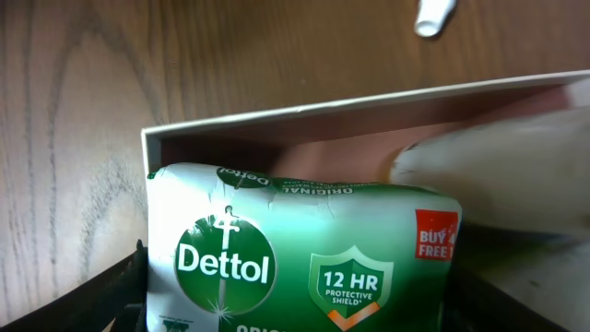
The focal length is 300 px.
Of pixel (352,163) and pixel (177,215), the one farther from the camera is pixel (352,163).
Of pixel (199,278) and pixel (417,119), the one farther from the camera is pixel (417,119).
Of pixel (106,63) and pixel (341,218), the one farther from the camera is pixel (106,63).
